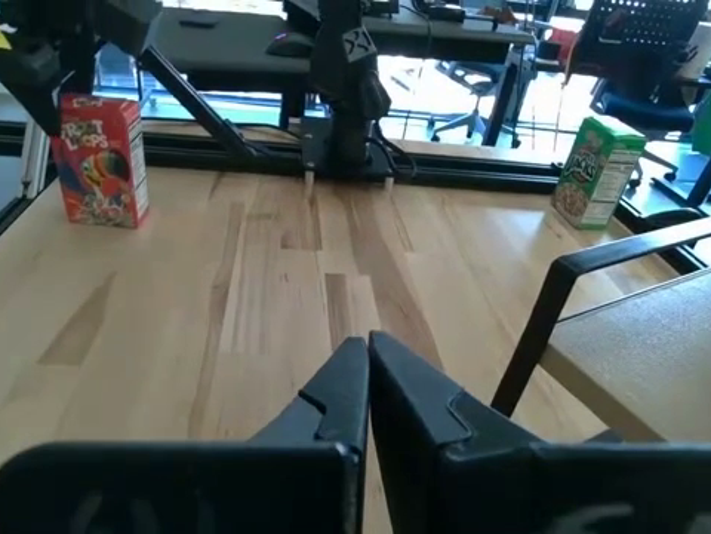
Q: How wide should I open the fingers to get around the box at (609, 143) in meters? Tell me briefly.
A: The box at (609, 143): about 0.078m.
